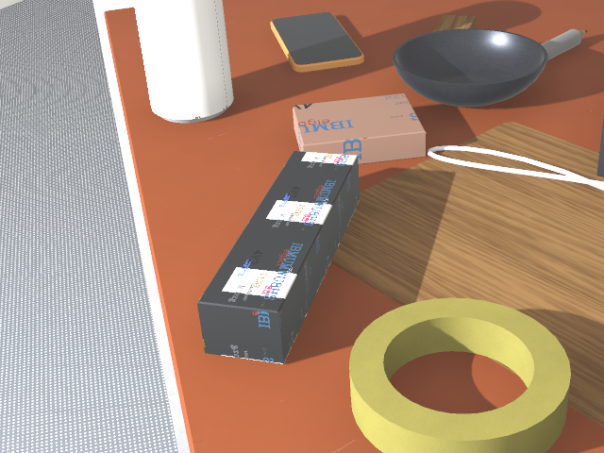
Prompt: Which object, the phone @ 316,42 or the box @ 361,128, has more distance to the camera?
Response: The phone

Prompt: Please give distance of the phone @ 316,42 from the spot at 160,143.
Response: 0.234 m

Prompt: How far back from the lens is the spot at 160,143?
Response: 0.768 m

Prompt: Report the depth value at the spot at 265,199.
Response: 0.601 m

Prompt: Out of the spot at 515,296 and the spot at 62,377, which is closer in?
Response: The spot at 515,296

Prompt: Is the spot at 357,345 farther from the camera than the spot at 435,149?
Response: No

